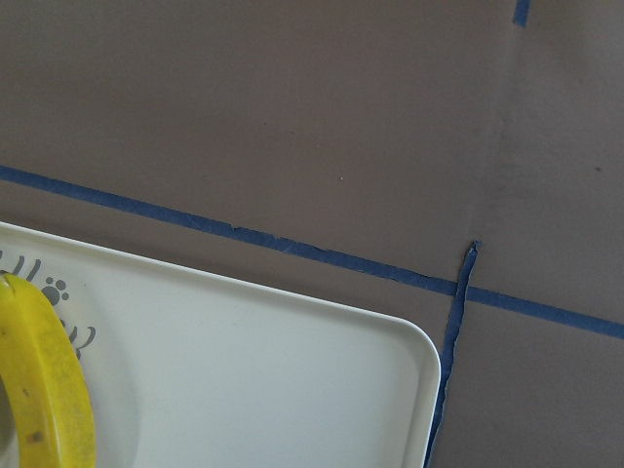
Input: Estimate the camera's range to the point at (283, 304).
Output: 31.3 centimetres
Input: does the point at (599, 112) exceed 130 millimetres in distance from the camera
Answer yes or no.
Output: Yes
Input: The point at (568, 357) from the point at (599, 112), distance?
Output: 17.9 centimetres
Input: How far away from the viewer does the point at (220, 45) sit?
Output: 34.0 centimetres
